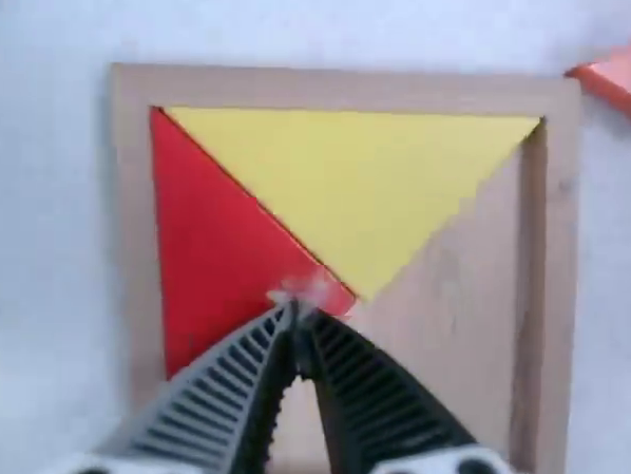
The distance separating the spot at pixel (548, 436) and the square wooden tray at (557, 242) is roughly 6 centimeters.
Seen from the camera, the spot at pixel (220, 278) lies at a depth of 12 centimeters.
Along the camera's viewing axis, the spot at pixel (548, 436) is 14 centimeters out.
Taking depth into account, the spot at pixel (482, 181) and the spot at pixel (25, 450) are 14 centimeters apart.
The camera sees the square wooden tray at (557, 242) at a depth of 13 centimeters.
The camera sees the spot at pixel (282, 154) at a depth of 12 centimeters.
